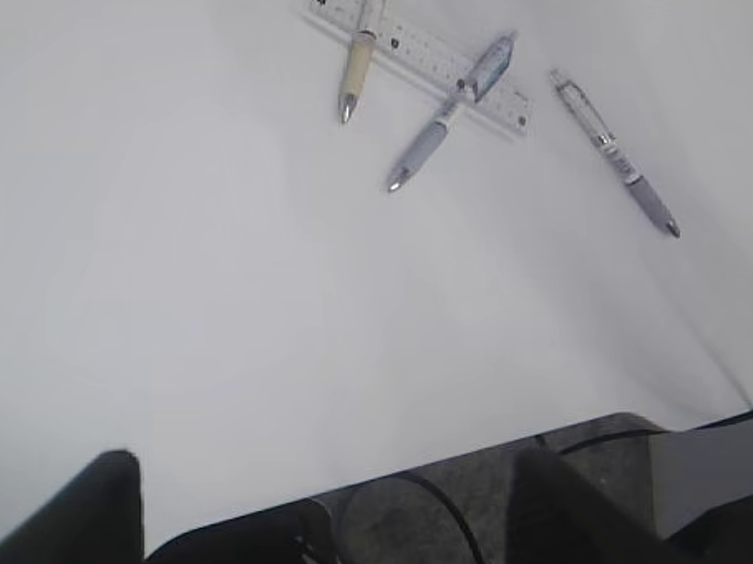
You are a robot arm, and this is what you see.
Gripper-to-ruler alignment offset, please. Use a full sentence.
The lateral and vertical move bringing the gripper in line with the ruler is 5.9 centimeters to the right and 2.8 centimeters up.

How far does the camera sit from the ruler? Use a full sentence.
From the viewpoint of this photo, the ruler is 50.1 centimeters away.

